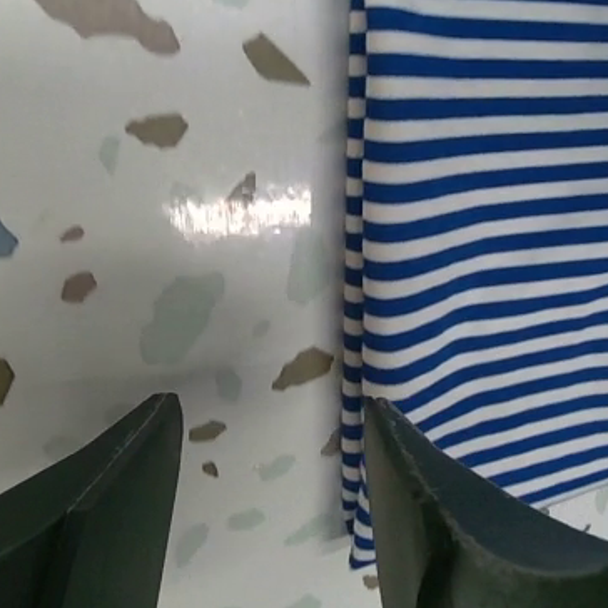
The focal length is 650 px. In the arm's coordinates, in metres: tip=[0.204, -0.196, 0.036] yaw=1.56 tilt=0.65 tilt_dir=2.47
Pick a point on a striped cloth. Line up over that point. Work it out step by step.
Striped cloth: pixel (583, 206)
Spot straight below the gripper: (230, 360)
Gap right in the image ≈ 0.108 m
Gap up in the image ≈ 0.034 m
Image right, in the arm's axes = (cos(yaw), sin(yaw)) = (cos(1.56), sin(1.56)) = (0.011, 1.000)
Image up, in the arm's axes = (-sin(yaw), cos(yaw)) = (-1.000, 0.011)
Move = gap right × image right + gap up × image up = 0.108 × (0.011, 1.000) + 0.034 × (-1.000, 0.011) = (-0.033, 0.108) m
New position = tip + move = (0.204, -0.196) + (-0.033, 0.108) = (0.171, -0.088) m
Distance to move = √((-0.033)² + 0.108²) = 0.113 m
Lined up to begin with (within 0.02 m)? 0.113 ≥ 0.02, so no
